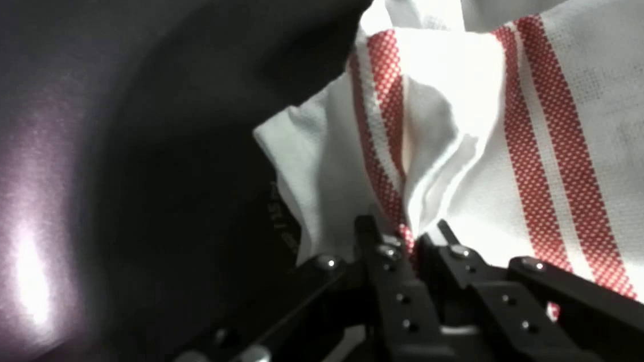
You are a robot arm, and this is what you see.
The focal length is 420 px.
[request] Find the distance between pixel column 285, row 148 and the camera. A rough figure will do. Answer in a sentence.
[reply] Measured from the camera, pixel column 285, row 148 is 165 mm away.
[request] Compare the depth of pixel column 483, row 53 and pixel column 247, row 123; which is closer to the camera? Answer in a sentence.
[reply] Depth-wise, of pixel column 483, row 53 and pixel column 247, row 123, the nearer is pixel column 483, row 53.
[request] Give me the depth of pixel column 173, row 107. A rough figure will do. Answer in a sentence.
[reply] From where the picture was taken, pixel column 173, row 107 is about 195 mm away.
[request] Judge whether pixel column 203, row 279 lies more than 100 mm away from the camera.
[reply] yes
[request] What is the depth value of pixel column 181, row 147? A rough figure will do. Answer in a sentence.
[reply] From where the picture was taken, pixel column 181, row 147 is about 194 mm away.
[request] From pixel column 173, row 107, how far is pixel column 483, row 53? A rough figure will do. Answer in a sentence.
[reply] Pixel column 483, row 53 lies at a distance from pixel column 173, row 107 of about 135 mm.
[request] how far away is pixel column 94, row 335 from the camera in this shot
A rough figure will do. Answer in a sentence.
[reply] The photo places pixel column 94, row 335 at a depth of 187 mm.
